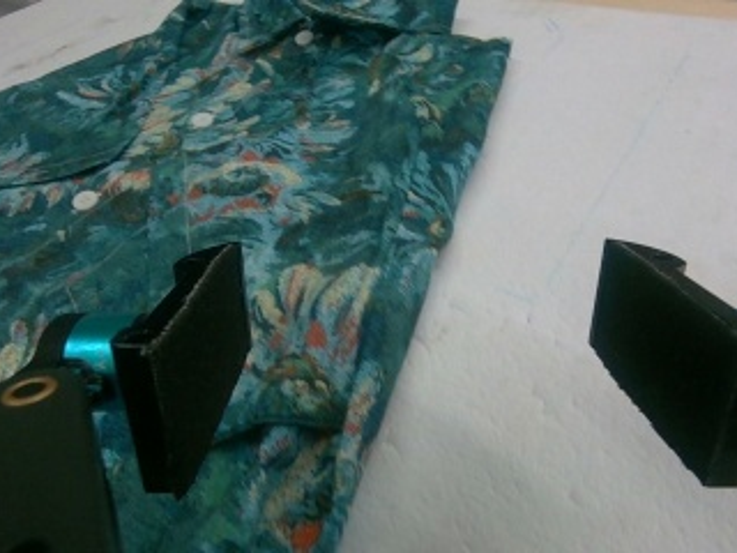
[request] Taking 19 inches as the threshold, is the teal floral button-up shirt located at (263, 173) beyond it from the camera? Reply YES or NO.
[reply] NO.
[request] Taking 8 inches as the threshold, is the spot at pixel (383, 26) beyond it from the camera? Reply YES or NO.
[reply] YES.
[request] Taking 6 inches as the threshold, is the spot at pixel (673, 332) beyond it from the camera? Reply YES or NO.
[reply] NO.
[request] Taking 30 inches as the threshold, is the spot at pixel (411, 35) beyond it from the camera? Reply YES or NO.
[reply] NO.
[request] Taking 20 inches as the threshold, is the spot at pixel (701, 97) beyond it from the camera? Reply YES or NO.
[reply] NO.
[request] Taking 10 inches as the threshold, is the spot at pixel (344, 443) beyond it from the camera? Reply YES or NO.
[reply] NO.
